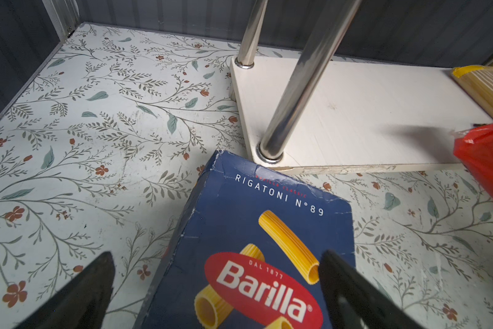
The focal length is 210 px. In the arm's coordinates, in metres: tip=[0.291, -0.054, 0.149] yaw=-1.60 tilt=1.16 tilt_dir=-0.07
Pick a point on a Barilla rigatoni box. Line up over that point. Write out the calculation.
Barilla rigatoni box: at (238, 275)
Where the gripper would land: (204, 287)
Gap right in the picture ~ 0.025 m
Gap up in the picture ~ 0.007 m
Picture right, in the arm's axes = (cos(yaw), sin(yaw)) = (cos(-1.60), sin(-1.60)) = (-0.029, -1.000)
Picture up, in the arm's axes = (-sin(yaw), cos(yaw)) = (1.000, -0.029)
Move = gap right * picture right + gap up * picture up = 0.025 * (-0.029, -1.000) + 0.007 * (1.000, -0.029) = (0.006, -0.025) m
Target = tip + move = (0.291, -0.054) + (0.006, -0.025) = (0.297, -0.079) m
Length of the move = sqrt(0.006**2 + (-0.025)**2) = 0.026 m
Already lined up (within 0.02 m)? 0.026 >= 0.02, so no
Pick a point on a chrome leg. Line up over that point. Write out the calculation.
Chrome leg: at (330, 28)
Where the gripper would land: (204, 287)
Gap right in the picture ~ 0.068 m
Gap up in the picture ~ 0.112 m
Picture right, in the arm's axes = (cos(yaw), sin(yaw)) = (cos(-1.60), sin(-1.60)) = (-0.029, -1.000)
Picture up, in the arm's axes = (-sin(yaw), cos(yaw)) = (1.000, -0.029)
Move = gap right * picture right + gap up * picture up = 0.068 * (-0.029, -1.000) + 0.112 * (1.000, -0.029) = (0.110, -0.071) m
Target = tip + move = (0.291, -0.054) + (0.110, -0.071) = (0.401, -0.125) m
Length of the move = sqrt(0.110**2 + (-0.071)**2) = 0.131 m
Already lined up (within 0.02 m)? 0.131 >= 0.02, so no
